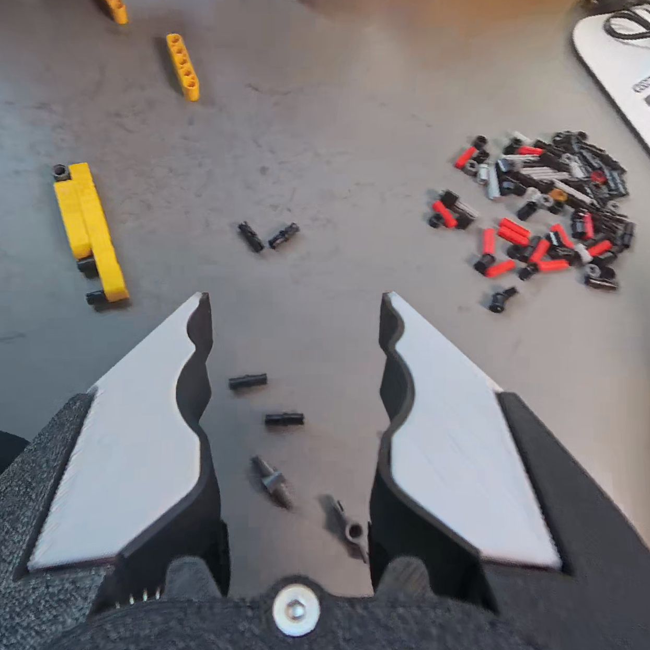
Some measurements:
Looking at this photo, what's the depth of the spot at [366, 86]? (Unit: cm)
25.2 cm
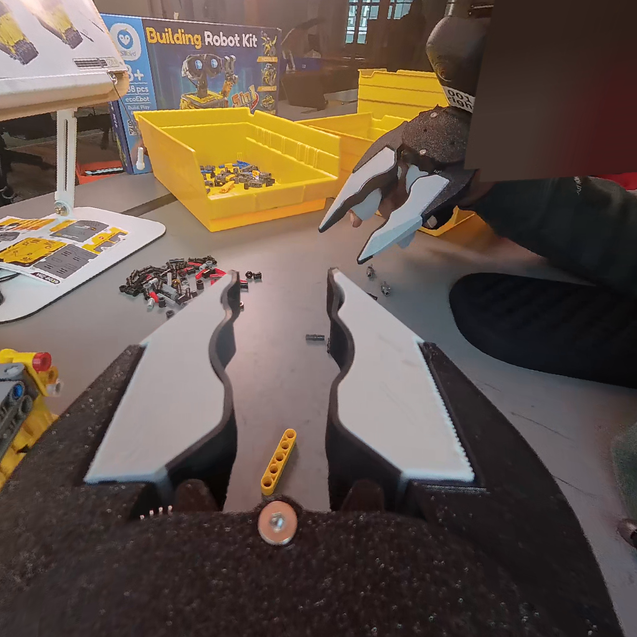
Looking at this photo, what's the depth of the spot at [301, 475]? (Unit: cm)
20.0 cm
